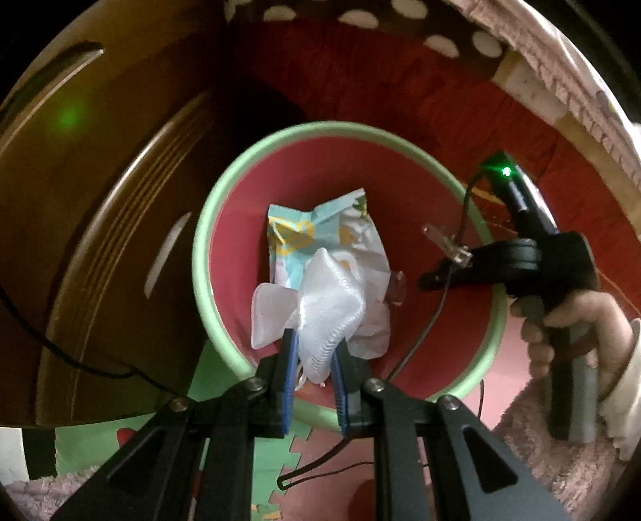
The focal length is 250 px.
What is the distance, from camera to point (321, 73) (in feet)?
0.635

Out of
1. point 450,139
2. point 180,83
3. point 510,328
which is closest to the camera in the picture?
point 180,83

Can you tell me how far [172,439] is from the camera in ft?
0.164

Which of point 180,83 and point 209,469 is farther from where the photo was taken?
point 180,83

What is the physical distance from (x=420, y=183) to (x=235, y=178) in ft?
0.578

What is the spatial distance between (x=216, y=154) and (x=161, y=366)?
0.879 feet

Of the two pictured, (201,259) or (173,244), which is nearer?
(201,259)

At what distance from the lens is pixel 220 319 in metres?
0.143

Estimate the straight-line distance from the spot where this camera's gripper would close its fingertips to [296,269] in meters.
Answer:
0.155

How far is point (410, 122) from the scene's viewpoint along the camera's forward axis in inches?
8.61

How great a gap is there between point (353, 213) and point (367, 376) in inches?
7.60

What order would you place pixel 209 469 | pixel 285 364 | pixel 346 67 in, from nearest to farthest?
pixel 209 469
pixel 285 364
pixel 346 67

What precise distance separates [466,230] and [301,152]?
0.171 m

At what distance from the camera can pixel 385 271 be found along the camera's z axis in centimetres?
27.7

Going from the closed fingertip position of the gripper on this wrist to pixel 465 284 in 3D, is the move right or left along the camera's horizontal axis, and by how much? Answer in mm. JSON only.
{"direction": "right", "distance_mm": 115}

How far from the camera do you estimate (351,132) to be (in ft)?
0.664

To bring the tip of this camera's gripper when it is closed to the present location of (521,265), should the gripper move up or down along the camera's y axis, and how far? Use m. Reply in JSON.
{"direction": "up", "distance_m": 0.040}

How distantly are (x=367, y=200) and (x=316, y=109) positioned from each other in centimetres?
12.4

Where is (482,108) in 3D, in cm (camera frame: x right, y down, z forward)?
(18.2, -17.5, 16.6)

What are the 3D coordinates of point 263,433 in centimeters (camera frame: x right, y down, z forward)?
(-1.5, 5.1, 6.5)

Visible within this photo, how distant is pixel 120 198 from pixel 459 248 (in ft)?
0.837

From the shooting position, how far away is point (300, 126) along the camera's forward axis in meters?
0.192

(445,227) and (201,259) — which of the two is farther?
(445,227)

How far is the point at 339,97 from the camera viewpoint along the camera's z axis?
0.713 feet

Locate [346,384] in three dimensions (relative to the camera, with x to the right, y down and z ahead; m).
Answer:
(0.013, 0.040, 0.081)

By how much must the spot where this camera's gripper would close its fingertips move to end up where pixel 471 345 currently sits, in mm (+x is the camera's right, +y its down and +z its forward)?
(123, 20, 22)

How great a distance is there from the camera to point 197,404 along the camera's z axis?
70 millimetres
